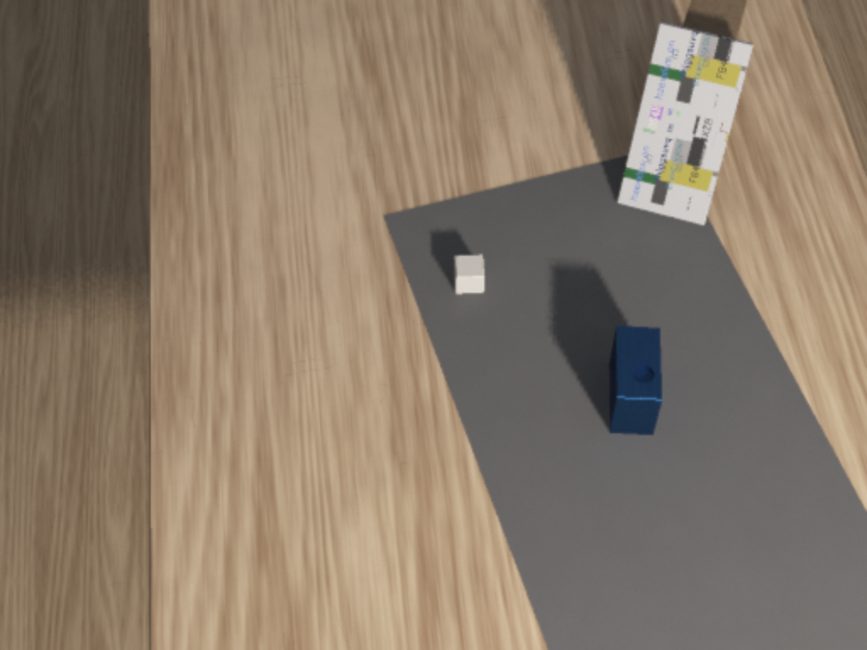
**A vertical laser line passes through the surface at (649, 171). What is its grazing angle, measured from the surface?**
About 28°.

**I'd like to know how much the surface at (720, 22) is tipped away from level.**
About 0°.

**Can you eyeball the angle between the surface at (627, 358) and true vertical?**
About 89°.

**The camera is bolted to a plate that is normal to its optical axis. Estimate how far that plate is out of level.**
About 34°.

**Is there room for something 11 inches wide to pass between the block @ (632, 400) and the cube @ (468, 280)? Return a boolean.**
False

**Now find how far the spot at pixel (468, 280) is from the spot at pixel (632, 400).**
About 8 inches.

